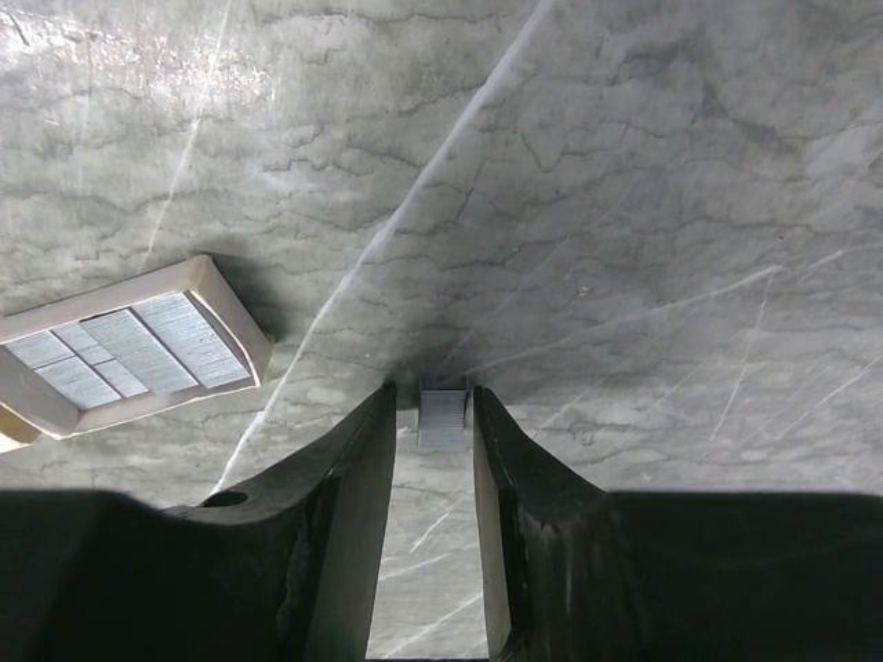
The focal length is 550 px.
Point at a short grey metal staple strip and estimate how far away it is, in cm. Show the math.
Location: (443, 421)
Endpoints: (418, 418), (463, 420)
Span in the image = sqrt((463 - 418)^2 + (420 - 418)^2) = 45 px
True span ≈ 1.3 cm
Distance from the camera = focal length * true span / span in the image = 550 * 1.3 / 45 = 15.9 cm
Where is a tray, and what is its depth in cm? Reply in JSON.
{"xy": [131, 362], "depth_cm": 12.0}
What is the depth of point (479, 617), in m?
0.257
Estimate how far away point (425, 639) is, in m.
0.272
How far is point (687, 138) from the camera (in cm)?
10.7
